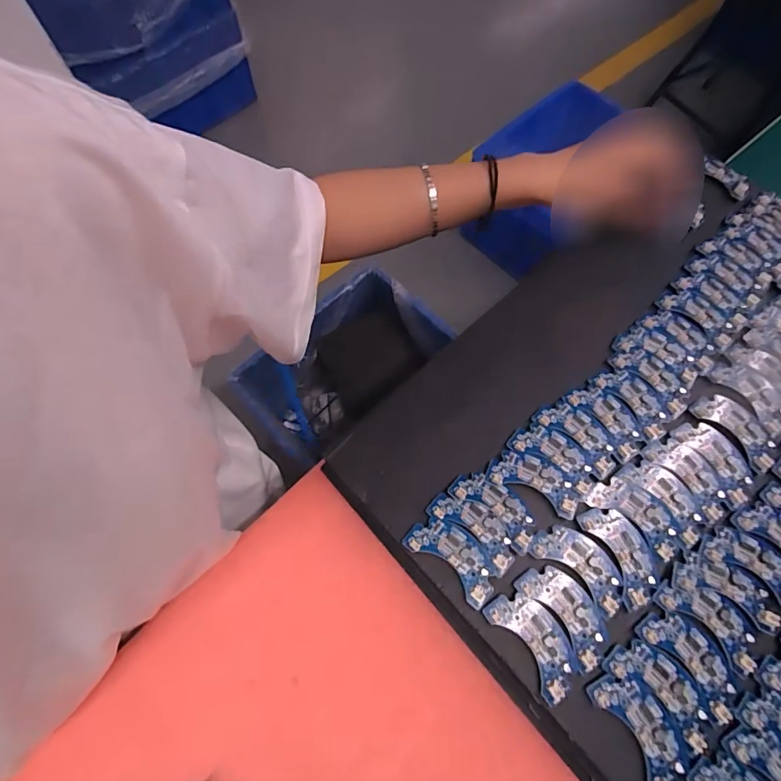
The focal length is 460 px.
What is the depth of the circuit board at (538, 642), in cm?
29.1
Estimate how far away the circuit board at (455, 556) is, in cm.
31.1
